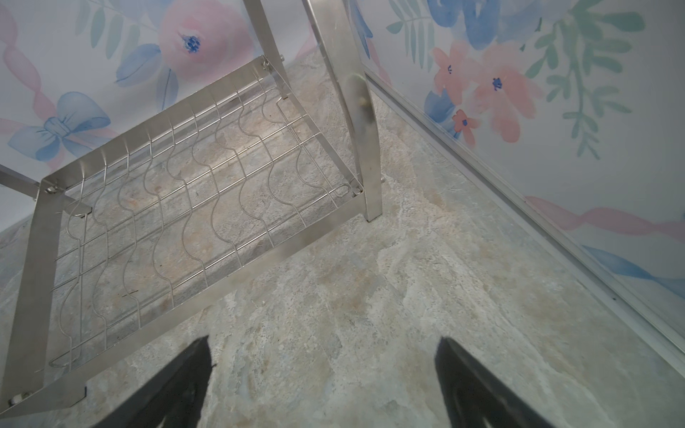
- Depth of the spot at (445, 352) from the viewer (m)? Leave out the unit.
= 0.082
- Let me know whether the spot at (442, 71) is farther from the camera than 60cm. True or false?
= false
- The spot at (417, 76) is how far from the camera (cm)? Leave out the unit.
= 36.6
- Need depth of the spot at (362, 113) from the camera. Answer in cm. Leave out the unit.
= 15.8
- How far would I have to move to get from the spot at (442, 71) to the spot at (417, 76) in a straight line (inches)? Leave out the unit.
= 2.1
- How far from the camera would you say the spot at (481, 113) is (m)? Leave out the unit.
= 0.295
